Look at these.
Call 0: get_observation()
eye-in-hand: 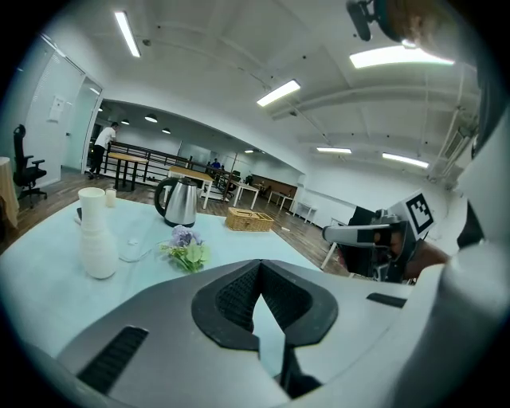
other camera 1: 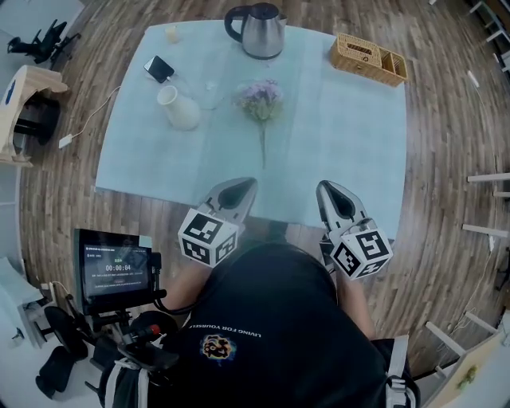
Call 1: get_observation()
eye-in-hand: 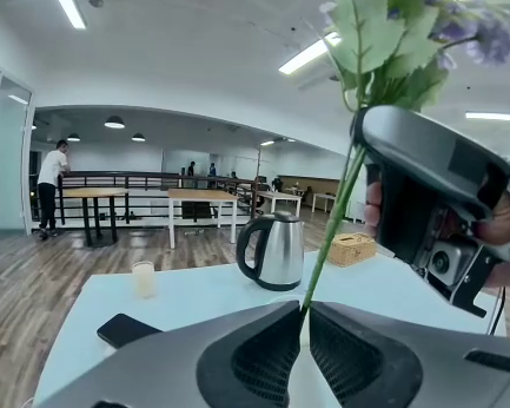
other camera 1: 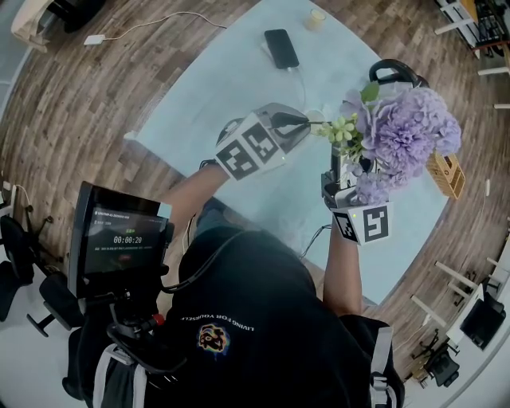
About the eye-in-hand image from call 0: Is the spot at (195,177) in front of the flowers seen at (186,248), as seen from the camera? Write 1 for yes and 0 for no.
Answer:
0
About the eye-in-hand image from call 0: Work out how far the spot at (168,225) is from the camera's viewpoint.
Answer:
46.5 centimeters
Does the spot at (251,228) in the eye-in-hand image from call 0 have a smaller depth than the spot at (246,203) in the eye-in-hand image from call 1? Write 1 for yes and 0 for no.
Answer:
1
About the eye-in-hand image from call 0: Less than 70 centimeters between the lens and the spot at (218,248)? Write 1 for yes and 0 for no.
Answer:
1
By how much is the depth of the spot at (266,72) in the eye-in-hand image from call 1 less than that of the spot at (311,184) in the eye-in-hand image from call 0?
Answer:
175.9 centimeters
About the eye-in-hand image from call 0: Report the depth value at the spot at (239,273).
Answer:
7.9 centimeters
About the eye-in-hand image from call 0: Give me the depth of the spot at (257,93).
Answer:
255.6 centimeters
